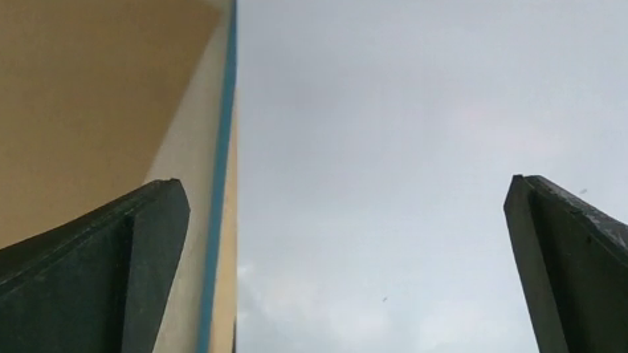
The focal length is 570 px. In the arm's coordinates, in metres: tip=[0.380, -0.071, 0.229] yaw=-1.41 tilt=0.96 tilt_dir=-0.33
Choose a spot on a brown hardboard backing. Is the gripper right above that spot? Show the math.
Brown hardboard backing: at (4, 47)
Where the gripper would land: (159, 130)
Gap right in the picture ≈ -0.074 m
Gap up in the picture ≈ 0.044 m
Picture right, in the arm's axes = (cos(yaw), sin(yaw)) = (cos(-1.41), sin(-1.41)) = (0.160, -0.987)
Picture up, in the arm's axes = (-sin(yaw), cos(yaw)) = (0.987, 0.160)
Move = gap right * picture right + gap up * picture up = -0.074 * (0.160, -0.987) + 0.044 * (0.987, 0.160) = (0.032, 0.080) m
Target = tip + move = (0.380, -0.071) + (0.032, 0.080) = (0.412, 0.009) m
Length of the move = sqrt(0.032^2 + 0.080^2) = 0.086 m
Lined up (within 0.02 m)? 0.086 >= 0.02, so no
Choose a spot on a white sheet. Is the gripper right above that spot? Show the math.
White sheet: at (469, 27)
Where the gripper would land: (159, 130)
Gap right in the picture ≈ 0.176 m
Gap up in the picture ≈ 0.063 m
Picture right, in the arm's axes = (cos(yaw), sin(yaw)) = (cos(-1.41), sin(-1.41)) = (0.160, -0.987)
Picture up, in the arm's axes = (-sin(yaw), cos(yaw)) = (0.987, 0.160)
Move = gap right * picture right + gap up * picture up = 0.176 * (0.160, -0.987) + 0.063 * (0.987, 0.160) = (0.090, -0.164) m
Target = tip + move = (0.380, -0.071) + (0.090, -0.164) = (0.470, -0.235) m
Length of the move = sqrt(0.090^2 + (-0.164)^2) = 0.187 m
Lined up (within 0.02 m)? 0.187 >= 0.02, so no
